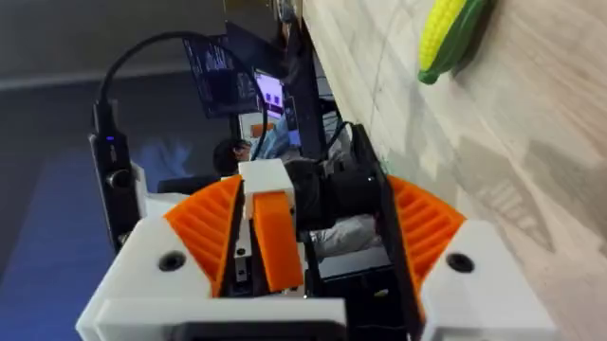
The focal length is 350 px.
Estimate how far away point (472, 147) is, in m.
0.263
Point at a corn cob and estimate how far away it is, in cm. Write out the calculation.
Location: (455, 34)
Edges: (423, 28), (467, 47)
Span in pixels = sqrt((467 - 423)^2 + (47 - 28)^2) = 48 px
Actual span: about 3.3 cm
Depth = focal length * actual span / span in pixels = 350 * 3.3 / 48 = 24.1 cm
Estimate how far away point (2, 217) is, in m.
2.004
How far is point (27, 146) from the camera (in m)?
2.213
